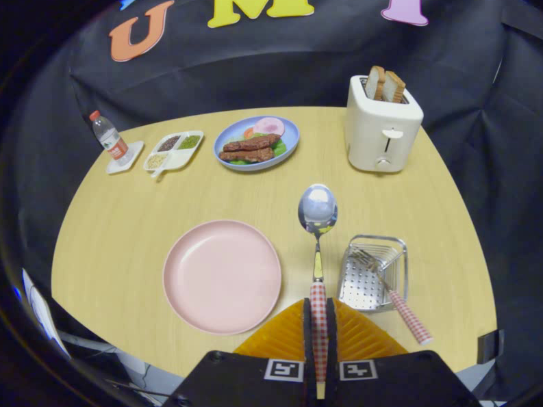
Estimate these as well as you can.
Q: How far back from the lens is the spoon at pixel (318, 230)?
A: approx. 19.1cm
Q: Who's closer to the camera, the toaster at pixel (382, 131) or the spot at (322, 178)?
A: the toaster at pixel (382, 131)
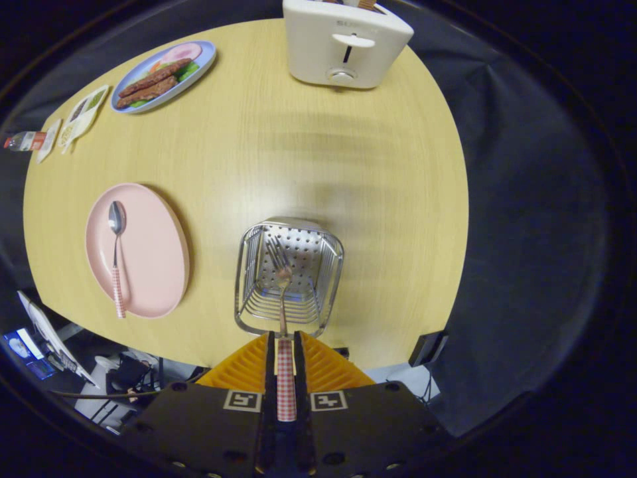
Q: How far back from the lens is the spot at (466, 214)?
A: approx. 27.7cm
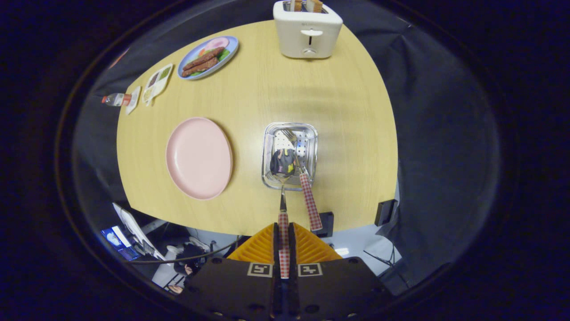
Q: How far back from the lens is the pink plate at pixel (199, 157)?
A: approx. 30.4cm
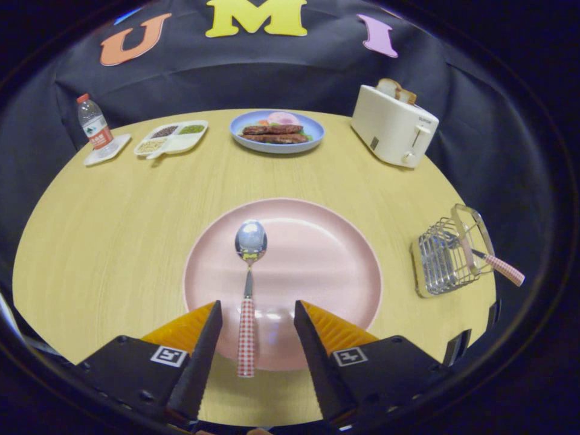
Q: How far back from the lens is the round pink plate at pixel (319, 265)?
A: approx. 20.8cm
